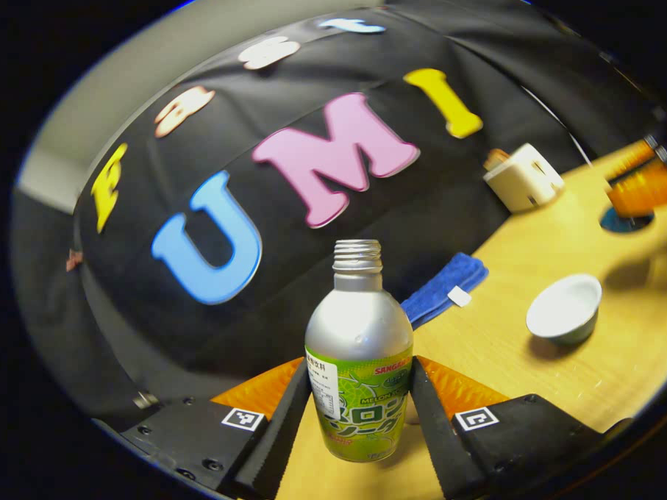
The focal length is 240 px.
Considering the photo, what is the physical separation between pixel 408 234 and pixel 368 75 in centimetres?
57.8

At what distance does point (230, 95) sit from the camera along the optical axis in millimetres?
532

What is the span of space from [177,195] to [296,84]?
50.6 centimetres

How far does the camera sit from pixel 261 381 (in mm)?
101

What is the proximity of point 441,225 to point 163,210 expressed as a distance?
0.78 meters

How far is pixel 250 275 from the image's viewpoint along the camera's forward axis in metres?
0.55

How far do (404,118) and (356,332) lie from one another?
0.66 meters

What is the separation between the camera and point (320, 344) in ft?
0.34

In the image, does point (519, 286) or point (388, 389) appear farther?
point (519, 286)

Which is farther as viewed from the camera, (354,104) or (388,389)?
(354,104)

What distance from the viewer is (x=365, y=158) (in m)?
0.54

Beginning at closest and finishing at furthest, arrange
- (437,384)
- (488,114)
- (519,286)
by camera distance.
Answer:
1. (437,384)
2. (519,286)
3. (488,114)

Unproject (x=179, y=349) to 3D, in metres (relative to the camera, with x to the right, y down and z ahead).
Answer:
(-0.504, 0.353, 0.568)

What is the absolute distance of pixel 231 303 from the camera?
55.7 centimetres

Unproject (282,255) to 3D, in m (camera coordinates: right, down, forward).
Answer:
(-0.121, 0.015, 0.550)

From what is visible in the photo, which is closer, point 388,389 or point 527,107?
point 388,389

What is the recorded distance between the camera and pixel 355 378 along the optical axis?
9.5 centimetres

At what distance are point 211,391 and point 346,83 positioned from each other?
1170 mm

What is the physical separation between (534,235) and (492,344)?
0.34m

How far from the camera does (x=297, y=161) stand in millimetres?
541

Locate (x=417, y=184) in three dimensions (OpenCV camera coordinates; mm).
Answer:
(208, -190, 544)

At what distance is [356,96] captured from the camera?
532 mm

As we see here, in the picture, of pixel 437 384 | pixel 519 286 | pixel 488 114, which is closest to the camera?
pixel 437 384
